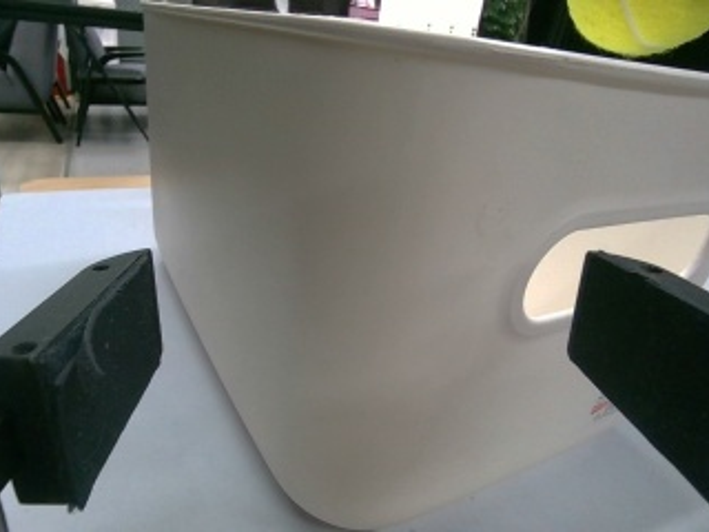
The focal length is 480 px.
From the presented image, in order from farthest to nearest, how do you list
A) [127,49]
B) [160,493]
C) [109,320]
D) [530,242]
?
1. [127,49]
2. [160,493]
3. [530,242]
4. [109,320]

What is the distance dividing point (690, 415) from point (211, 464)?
15.6cm

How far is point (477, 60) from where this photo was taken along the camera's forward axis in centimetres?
8.8

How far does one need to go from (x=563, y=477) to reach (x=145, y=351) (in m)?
0.18

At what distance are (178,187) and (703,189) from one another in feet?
0.64

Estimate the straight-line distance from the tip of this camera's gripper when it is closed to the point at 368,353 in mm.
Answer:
14

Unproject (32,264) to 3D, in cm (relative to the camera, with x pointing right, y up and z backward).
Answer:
(-19.3, 0.1, -27.2)

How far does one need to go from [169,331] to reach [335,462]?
144 mm

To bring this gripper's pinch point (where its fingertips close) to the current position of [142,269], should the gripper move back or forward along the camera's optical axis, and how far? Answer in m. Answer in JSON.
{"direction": "back", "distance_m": 0.029}

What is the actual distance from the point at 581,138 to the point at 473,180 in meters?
0.03

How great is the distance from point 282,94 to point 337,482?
0.355ft

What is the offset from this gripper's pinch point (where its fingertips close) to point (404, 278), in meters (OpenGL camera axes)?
(0.011, 0.005, 0.008)

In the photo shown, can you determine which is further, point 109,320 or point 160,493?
point 160,493

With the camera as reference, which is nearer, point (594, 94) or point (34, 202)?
point (594, 94)

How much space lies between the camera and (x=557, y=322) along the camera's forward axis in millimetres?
144

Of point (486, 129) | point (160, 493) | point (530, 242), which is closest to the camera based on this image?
point (486, 129)

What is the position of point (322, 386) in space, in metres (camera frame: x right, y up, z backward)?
(-0.009, -0.031, -0.123)

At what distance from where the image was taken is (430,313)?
0.11 metres

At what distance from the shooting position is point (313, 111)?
98 millimetres

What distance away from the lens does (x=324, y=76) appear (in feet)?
0.31

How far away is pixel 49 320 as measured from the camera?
65 millimetres

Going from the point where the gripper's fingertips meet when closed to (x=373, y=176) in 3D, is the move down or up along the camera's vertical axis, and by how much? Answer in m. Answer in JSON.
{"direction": "up", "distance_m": 0.025}

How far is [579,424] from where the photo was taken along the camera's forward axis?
0.651ft

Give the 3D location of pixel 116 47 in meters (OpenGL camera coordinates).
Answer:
(-1.545, 1.416, -2.982)

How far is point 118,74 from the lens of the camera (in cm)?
303.7

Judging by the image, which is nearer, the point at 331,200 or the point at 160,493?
the point at 331,200

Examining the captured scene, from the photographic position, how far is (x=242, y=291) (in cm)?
15.1
